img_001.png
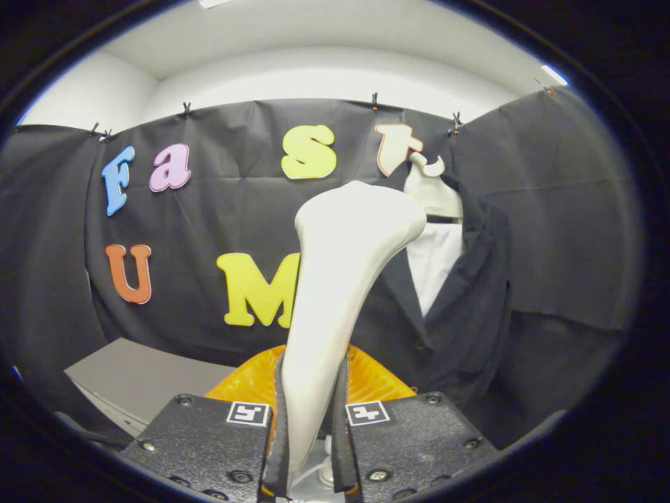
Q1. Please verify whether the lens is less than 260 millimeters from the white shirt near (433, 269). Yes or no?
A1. No

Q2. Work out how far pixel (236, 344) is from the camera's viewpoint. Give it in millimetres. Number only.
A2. 728

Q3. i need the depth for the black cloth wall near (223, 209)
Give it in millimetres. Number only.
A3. 680

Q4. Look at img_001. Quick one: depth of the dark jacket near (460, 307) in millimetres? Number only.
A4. 342

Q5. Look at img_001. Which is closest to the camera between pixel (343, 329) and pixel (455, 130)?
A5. pixel (343, 329)

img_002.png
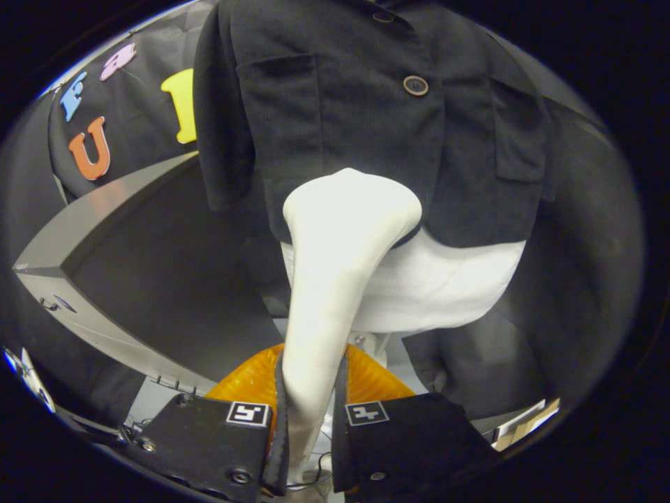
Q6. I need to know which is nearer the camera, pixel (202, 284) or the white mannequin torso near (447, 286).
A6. white mannequin torso near (447, 286)

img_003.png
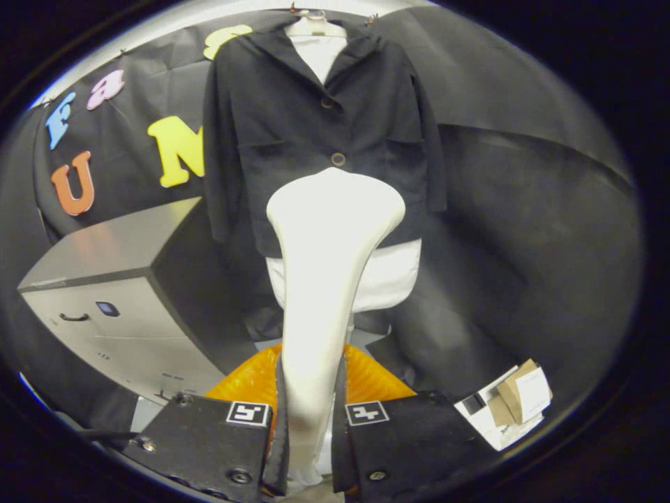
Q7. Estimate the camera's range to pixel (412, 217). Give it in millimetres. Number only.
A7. 428

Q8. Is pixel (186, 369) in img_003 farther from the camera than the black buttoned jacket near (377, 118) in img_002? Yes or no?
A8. Yes

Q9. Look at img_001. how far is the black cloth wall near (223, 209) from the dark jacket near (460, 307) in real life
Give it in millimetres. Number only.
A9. 739

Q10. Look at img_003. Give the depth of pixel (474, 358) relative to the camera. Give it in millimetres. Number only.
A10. 654

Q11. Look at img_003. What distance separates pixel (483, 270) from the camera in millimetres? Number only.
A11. 605

